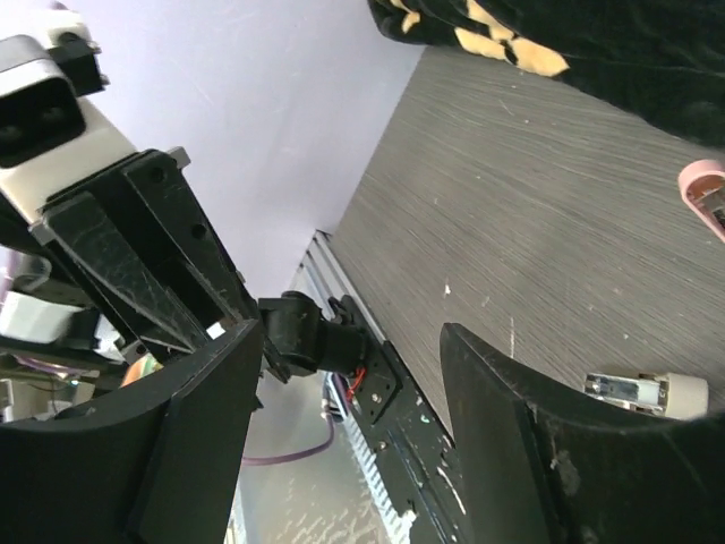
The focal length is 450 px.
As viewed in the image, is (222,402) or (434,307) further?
(434,307)

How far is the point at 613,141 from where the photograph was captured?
35.5cm

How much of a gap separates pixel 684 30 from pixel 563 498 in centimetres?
28.1

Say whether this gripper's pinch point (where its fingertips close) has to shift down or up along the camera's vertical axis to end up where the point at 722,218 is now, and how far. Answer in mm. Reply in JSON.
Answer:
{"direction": "up", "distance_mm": 51}

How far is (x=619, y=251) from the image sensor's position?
328 mm

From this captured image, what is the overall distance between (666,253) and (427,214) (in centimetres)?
28.4

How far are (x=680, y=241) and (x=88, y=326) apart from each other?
0.565 m

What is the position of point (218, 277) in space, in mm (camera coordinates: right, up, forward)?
(-65, 0, 209)

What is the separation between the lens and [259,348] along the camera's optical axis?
14.8cm

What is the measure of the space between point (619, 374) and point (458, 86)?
407 millimetres

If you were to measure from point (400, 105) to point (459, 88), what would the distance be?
0.140m

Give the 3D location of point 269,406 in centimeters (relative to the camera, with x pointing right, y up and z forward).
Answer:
(-15.8, -23.3, 80.4)

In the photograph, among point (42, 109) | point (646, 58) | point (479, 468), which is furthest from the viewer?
point (646, 58)

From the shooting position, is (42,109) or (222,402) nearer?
(222,402)

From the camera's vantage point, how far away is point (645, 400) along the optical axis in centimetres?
26.8

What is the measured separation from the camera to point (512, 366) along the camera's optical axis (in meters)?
0.101

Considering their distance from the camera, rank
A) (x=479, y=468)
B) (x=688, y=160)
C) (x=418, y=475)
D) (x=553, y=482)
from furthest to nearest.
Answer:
(x=418, y=475) > (x=688, y=160) > (x=479, y=468) > (x=553, y=482)

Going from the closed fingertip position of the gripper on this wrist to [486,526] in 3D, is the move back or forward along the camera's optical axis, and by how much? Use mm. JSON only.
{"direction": "back", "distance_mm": 51}

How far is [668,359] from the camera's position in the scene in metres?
0.281

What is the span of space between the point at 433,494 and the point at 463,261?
232 mm

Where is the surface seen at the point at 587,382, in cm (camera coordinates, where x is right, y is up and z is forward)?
(16.1, -7.3, 30.8)

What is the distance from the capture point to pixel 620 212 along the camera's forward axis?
0.335 meters

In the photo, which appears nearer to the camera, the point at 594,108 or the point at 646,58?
the point at 646,58

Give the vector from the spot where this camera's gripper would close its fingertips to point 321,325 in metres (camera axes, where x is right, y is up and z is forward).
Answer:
(-0.040, -0.041, 0.389)

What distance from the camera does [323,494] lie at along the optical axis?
22.62 inches

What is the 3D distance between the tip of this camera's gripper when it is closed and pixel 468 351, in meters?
0.048

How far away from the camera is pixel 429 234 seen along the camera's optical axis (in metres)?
0.534
